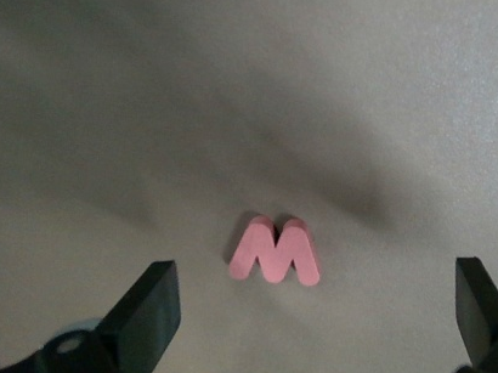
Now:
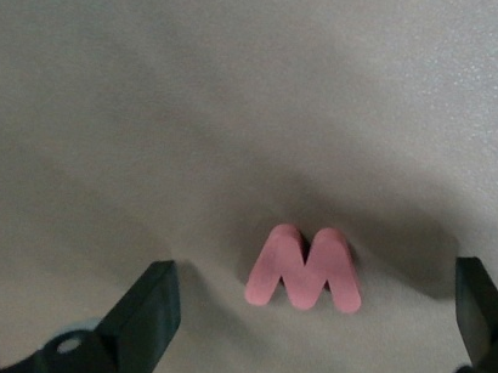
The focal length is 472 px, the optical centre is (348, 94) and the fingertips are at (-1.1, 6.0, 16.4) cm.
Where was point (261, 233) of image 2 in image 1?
[242, 222]
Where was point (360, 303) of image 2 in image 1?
[319, 278]
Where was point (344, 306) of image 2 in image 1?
[306, 280]
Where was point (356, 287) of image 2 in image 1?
[316, 266]
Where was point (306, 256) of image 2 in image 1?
[276, 240]
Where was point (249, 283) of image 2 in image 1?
[232, 263]
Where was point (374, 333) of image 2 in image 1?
[331, 300]
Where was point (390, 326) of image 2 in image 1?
[345, 297]
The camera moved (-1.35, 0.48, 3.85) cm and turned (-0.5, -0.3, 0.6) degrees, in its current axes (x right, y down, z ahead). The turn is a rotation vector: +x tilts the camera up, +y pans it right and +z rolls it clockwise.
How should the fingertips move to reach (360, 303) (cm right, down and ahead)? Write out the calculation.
Same point in image 1: (319, 278)
Lens distortion: small
With the camera's turn undone = (319, 278) rotated by (0.5, 0.3, -0.6) degrees = (323, 273)
Shift in x = 323 - 360 = -37 px
Pixels from centre = 323 - 348 = -25 px
Depth = (focal length * move right - pixels from centre * move ahead) / shift = (472 * (-1.35) - (-25) * 3.85) / (-37) = (-637.2 - (-96.25)) / (-37) = -540.95 / (-37) = 14.6 cm
Right of the camera = (x - centre x) * depth / focal length = (360 - 348) * 14.6 / 472 = 0.4 cm
Down from the camera = (y - centre y) * depth / focal length = (303 - 94) * 14.6 / 472 = 6.5 cm
Offset = (right, down, depth) - fingertips = (0.4, 6.5, 14.6) - (-1.1, 6.0, 16.4) = (1.5, 0.5, -1.8) cm
Is that point where the fingertips would close? yes
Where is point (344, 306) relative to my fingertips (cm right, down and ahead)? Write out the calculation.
Same point in image 1: (306, 280)
Lens distortion: small
With the camera's turn undone = (306, 280) rotated by (0.5, 0.3, -0.6) degrees = (311, 276)
Shift in x = 311 - 344 = -33 px
Pixels from centre = 311 - 348 = -37 px
Depth = (focal length * move right - pixels from centre * move ahead) / shift = (472 * (-1.35) - (-37) * 3.85) / (-33) = (-637.2 - (-142.45)) / (-33) = -494.75 / (-33) = 15.0 cm
Right of the camera = (x - centre x) * depth / focal length = (344 - 348) * 15.0 / 472 = -0.1 cm
Down from the camera = (y - centre y) * depth / focal length = (306 - 94) * 15.0 / 472 = 6.7 cm
Offset = (right, down, depth) - fingertips = (-0.1, 6.7, 15.0) - (-1.1, 6.0, 16.4) = (1.0, 0.7, -1.4) cm
Is that point where the fingertips would close? yes
